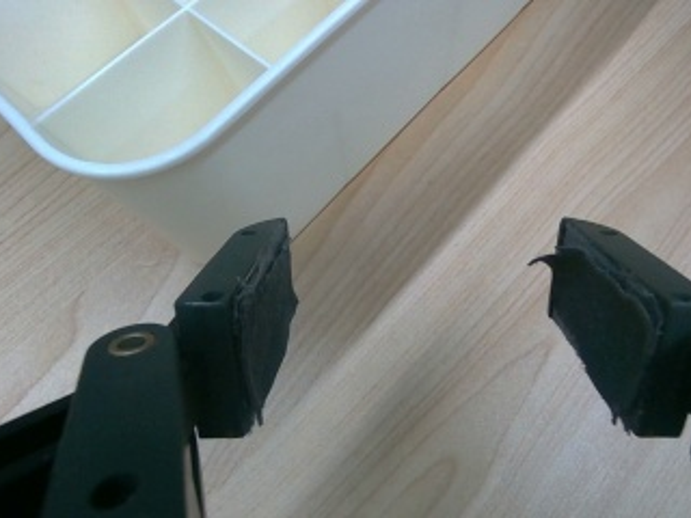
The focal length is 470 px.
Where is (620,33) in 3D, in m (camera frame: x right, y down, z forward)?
(0.120, -0.098, 0.192)

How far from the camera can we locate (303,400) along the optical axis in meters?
0.153

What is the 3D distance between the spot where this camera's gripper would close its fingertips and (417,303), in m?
0.049

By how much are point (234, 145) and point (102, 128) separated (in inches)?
2.84

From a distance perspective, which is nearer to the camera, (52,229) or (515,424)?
(515,424)

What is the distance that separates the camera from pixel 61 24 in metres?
0.191

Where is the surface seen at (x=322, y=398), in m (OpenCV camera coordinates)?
(-0.007, 0.045, 0.152)

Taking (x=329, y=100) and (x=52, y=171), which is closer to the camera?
(x=329, y=100)

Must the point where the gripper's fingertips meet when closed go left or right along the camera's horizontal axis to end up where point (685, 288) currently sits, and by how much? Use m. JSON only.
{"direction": "right", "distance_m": 0.033}

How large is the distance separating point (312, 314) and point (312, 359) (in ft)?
0.051

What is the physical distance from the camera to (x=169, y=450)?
0.180 ft

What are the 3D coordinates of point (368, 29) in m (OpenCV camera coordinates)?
(0.006, -0.058, 0.118)

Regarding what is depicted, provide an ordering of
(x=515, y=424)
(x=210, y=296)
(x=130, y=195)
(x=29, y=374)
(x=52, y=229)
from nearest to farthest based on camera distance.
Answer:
(x=210, y=296)
(x=130, y=195)
(x=515, y=424)
(x=29, y=374)
(x=52, y=229)

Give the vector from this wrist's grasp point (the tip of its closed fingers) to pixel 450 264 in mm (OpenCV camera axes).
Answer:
(17, -6, 51)

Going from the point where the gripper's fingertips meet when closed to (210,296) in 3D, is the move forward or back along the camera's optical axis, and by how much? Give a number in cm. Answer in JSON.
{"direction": "back", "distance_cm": 3.5}

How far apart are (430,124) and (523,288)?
0.076 metres

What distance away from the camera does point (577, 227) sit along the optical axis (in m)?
0.092

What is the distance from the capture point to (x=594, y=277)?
82 millimetres

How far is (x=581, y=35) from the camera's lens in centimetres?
19.4

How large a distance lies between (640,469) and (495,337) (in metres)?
0.057

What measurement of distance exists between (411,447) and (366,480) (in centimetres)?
1.7

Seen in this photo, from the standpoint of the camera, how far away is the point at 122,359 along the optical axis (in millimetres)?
70

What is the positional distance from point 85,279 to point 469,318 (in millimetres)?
138

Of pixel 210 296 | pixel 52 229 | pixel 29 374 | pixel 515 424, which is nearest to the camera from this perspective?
pixel 210 296

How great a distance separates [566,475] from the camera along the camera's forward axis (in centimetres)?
13.5

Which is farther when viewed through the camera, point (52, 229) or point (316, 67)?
point (52, 229)

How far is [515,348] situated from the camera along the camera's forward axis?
150 millimetres
